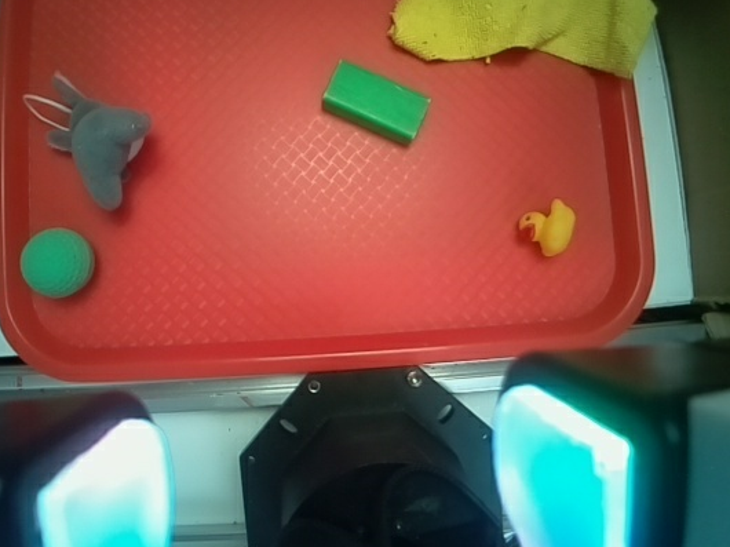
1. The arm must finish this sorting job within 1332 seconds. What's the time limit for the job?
The time limit is 1332 seconds.
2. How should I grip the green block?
Close the fingers across its two long sides and lift it straight up.
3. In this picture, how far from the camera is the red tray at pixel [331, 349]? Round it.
Roughly 10 inches.
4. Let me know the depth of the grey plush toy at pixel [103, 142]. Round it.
Roughly 9 inches.
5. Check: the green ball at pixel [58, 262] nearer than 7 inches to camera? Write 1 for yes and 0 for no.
0
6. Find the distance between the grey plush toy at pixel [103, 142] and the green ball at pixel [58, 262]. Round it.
Roughly 3 inches.
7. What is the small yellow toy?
A toy duck
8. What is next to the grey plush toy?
A green ball is next to the grey plush toy.
